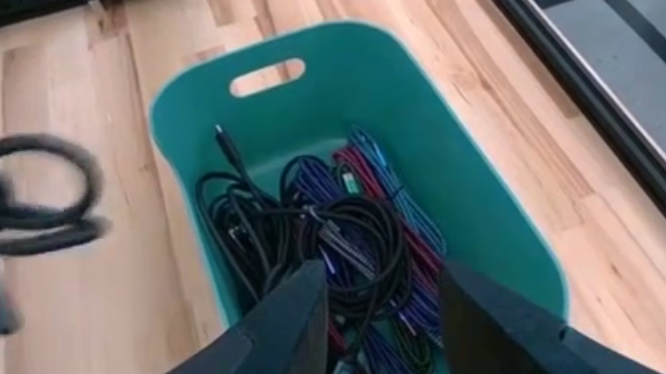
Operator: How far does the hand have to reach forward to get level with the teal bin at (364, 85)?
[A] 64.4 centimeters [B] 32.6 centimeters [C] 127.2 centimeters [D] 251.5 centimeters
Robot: [B]
